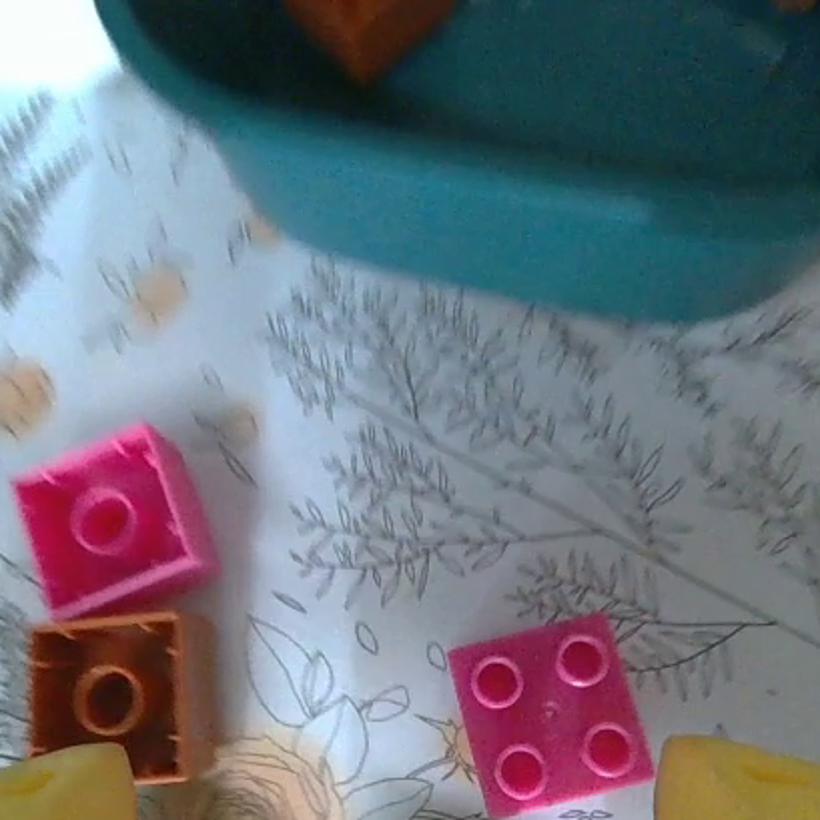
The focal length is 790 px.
- Which side of the orange lego at [125, 680] is its near side to the gripper, right or left, as the camera sees it?
- Right
- If the orange lego at [125, 680] slid sideways at a constant speed, which way, right or left, would get it out of the photo sooner?
- Left
